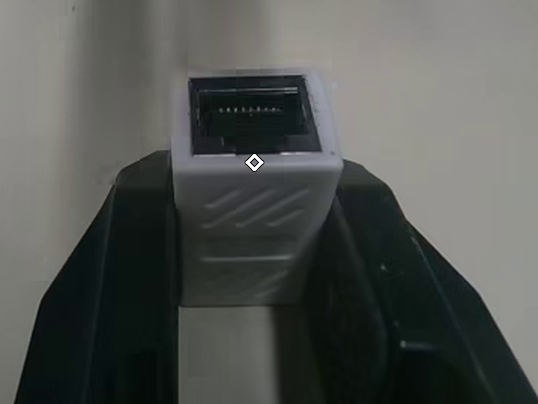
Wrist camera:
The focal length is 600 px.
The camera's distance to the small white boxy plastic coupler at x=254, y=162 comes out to 7 centimetres.
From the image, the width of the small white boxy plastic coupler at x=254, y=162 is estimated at 2 centimetres.
